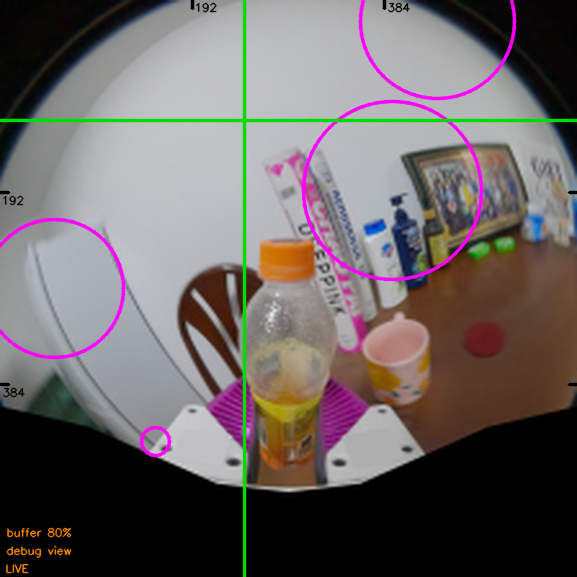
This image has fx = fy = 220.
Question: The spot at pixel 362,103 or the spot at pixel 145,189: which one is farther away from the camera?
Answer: The spot at pixel 145,189

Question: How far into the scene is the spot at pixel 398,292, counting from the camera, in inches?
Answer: 19.7 in

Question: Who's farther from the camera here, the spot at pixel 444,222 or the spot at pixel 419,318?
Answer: The spot at pixel 444,222

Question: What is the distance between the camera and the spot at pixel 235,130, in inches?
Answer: 25.1 in

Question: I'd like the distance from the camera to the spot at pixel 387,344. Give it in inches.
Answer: 12.4 in

